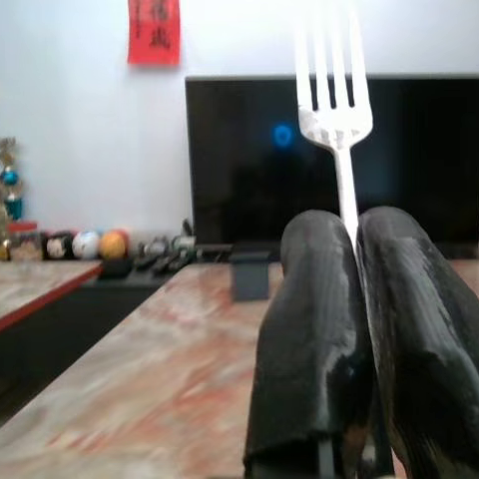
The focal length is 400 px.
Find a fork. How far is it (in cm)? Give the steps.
Pixel: (334, 129)
Edge pixels: (303, 135), (372, 125)
Size in the image = √((372 - 303)² + (135 - 125)²) = 70 px
Actual size ≈ 2.3 cm
Distance = focal length × actual size / size in the image = 400 × 2.3 / 70 = 13.1 cm
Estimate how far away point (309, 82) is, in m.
0.142
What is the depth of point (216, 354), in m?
0.505
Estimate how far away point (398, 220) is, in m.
0.083
